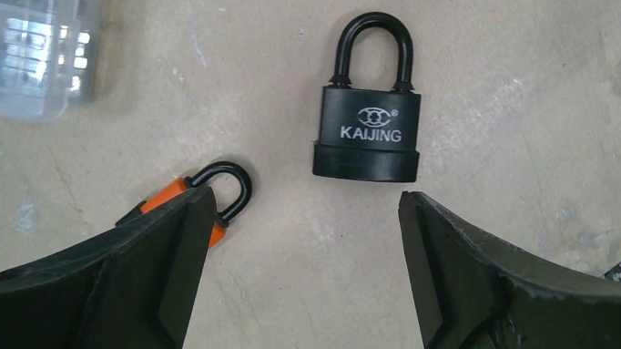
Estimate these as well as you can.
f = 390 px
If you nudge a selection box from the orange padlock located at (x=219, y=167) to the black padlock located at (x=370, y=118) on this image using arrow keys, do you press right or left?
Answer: Right
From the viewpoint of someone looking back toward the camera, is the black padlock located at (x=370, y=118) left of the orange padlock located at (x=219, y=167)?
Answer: Yes
